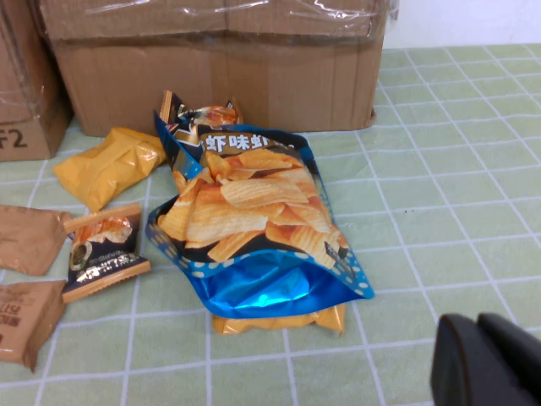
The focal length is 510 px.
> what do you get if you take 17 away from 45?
28
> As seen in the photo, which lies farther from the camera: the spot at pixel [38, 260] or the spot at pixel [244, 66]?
spot at pixel [244, 66]
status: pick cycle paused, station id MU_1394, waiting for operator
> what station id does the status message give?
MU_1394
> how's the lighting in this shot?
bright and fairly even
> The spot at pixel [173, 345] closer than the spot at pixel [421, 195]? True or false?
true
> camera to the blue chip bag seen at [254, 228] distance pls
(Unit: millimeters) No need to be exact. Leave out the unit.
290
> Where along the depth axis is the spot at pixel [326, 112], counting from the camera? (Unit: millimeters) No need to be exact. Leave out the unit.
483
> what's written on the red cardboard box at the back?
the cardboard at the back is brown, not red.
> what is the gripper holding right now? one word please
nothing
